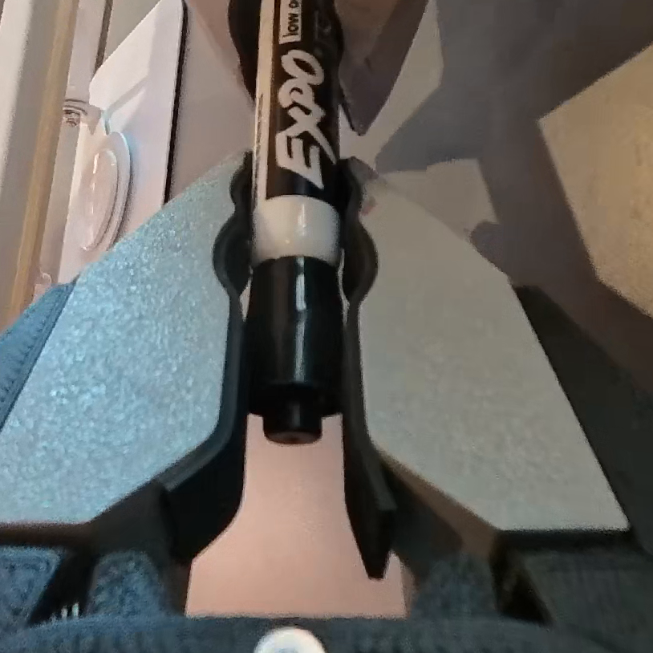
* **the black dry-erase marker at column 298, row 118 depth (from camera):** 11.9 centimetres
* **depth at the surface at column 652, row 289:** 12.7 centimetres
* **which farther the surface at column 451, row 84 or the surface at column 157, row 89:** the surface at column 157, row 89
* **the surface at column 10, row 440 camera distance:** 7.4 centimetres
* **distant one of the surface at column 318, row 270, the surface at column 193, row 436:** the surface at column 318, row 270
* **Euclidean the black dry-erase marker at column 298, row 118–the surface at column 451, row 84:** 7.1 centimetres
